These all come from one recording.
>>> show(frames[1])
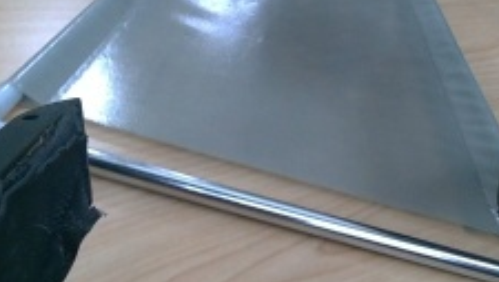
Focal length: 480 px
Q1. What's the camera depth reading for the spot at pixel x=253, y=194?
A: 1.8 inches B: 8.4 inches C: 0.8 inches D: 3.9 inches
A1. B

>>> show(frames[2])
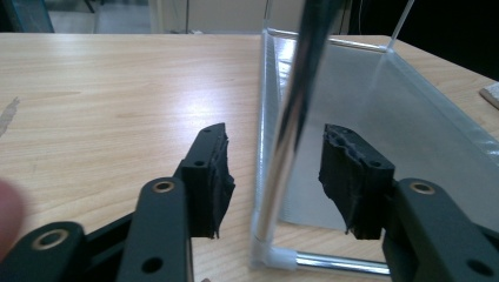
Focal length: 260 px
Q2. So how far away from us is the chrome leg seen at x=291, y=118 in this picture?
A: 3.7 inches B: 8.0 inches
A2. A

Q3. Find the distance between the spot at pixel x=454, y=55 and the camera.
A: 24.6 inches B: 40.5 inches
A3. B

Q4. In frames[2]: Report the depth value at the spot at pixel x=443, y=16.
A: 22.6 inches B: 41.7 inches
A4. B

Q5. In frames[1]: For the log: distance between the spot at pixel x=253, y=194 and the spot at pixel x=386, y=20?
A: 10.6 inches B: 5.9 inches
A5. A

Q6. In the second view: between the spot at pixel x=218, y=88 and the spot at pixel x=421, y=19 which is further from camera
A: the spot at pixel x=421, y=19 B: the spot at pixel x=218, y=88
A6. A

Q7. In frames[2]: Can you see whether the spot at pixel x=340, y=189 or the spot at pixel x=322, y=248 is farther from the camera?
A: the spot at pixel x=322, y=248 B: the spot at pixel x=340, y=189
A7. A

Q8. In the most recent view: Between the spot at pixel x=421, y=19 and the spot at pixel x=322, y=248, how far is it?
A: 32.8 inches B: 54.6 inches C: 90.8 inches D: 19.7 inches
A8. B

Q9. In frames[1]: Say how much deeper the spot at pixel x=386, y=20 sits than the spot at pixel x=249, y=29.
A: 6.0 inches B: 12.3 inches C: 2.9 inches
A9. C

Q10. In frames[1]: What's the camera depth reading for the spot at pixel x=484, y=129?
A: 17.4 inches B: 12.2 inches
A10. B

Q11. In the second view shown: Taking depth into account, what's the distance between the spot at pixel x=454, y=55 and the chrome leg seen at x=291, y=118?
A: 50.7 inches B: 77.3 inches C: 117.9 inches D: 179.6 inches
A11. A

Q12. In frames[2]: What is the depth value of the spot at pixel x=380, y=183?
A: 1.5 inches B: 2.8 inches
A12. B

